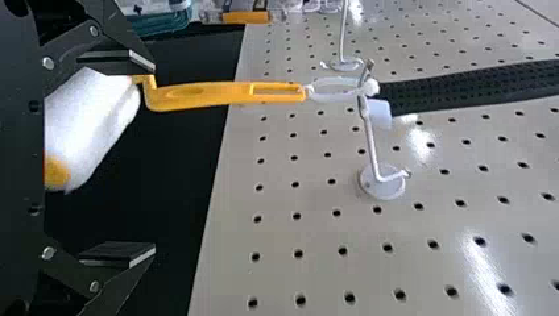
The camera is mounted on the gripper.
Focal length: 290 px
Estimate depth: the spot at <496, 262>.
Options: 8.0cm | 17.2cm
17.2cm
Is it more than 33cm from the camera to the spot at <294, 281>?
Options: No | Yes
No
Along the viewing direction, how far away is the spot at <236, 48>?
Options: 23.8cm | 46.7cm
46.7cm
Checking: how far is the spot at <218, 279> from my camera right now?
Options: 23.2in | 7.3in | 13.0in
7.3in
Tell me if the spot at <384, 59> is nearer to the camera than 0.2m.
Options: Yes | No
No
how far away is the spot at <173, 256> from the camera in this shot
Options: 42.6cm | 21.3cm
21.3cm
